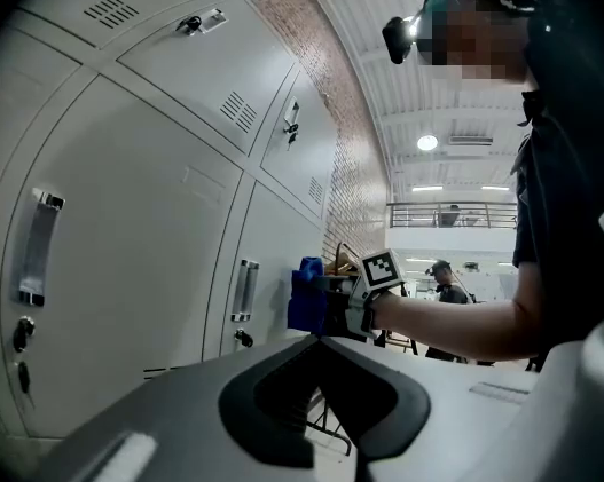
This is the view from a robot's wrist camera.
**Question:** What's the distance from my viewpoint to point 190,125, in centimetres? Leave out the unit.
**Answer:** 20.5

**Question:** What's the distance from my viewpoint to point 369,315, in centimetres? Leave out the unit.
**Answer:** 28.7

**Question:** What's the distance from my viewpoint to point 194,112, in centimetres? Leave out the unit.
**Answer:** 20.6

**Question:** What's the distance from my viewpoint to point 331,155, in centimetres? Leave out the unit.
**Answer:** 61.3

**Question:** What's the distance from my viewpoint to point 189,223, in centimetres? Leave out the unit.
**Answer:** 21.5

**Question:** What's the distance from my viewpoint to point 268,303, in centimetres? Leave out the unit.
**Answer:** 33.7

